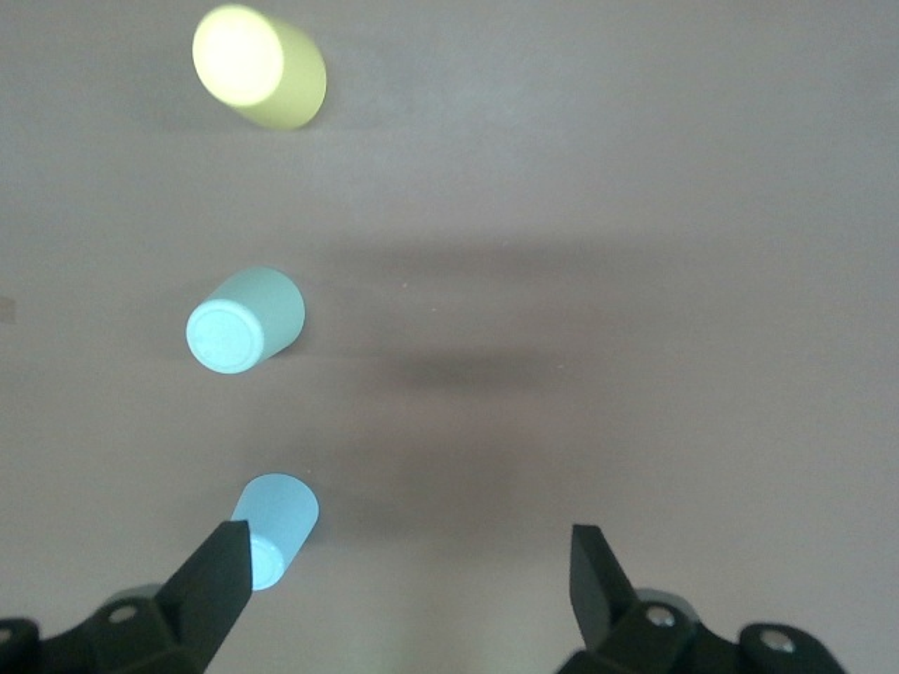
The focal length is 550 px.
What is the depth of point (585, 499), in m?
0.526
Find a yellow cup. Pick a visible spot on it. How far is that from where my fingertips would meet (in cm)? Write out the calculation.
Where the fingertips would meet: at (417, 537), depth ≈ 16.4 cm
Yellow cup: at (257, 62), depth ≈ 33.3 cm
Forward = object depth - fingertip depth = 33.3 - 16.4 = 16.9 cm
Right of the fingertips ≈ -11.0 cm
Down from the fingertips ≈ -23.1 cm
Distance = sqrt(forward^2 + right^2 + down^2) = sqrt(16.9^2 + (-11.0)^2 + (-23.1)^2) = 30.7 cm
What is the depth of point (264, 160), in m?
0.431
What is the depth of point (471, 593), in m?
0.560
